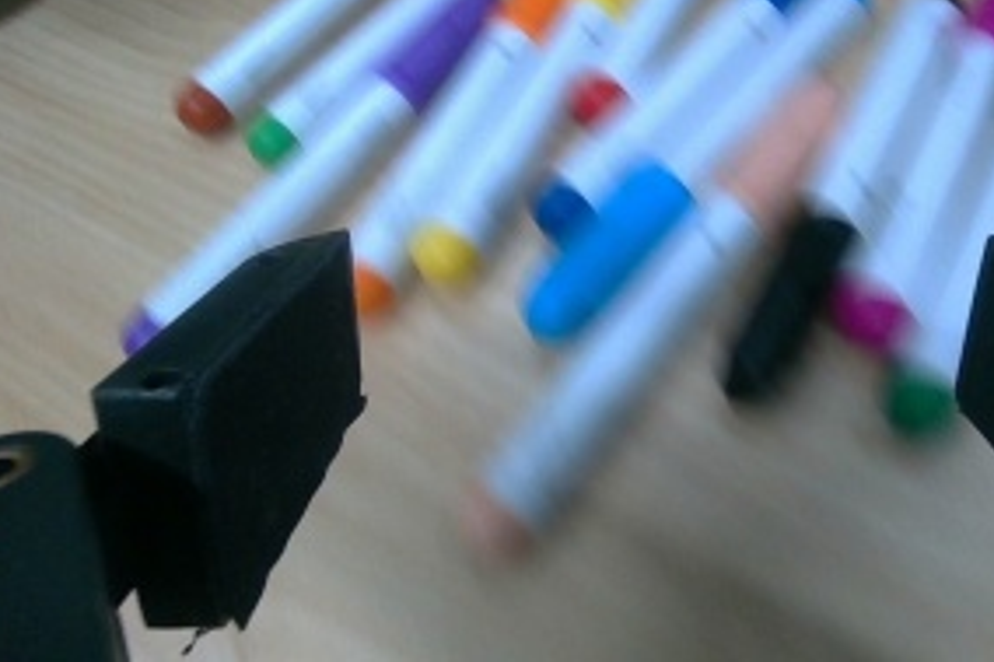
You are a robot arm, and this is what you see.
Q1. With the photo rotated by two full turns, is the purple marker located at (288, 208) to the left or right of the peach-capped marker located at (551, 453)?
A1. Left

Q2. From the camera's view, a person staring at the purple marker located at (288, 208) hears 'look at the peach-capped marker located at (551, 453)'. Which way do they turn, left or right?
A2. Right

